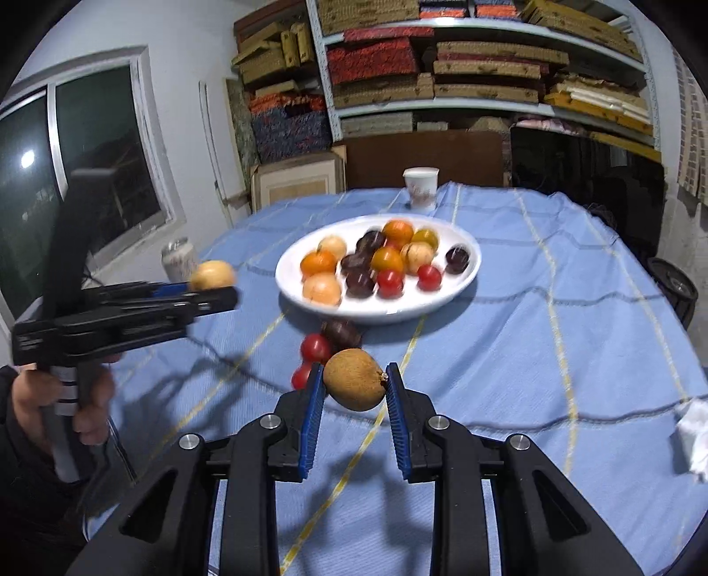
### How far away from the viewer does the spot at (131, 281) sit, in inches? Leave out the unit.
39.6

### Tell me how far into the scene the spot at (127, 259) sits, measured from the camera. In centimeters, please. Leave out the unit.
96.6

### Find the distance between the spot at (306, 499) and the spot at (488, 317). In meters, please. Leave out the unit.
0.232

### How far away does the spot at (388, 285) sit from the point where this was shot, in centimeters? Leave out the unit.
28.7

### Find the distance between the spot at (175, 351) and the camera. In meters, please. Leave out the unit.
0.288

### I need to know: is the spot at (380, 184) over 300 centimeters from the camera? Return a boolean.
false

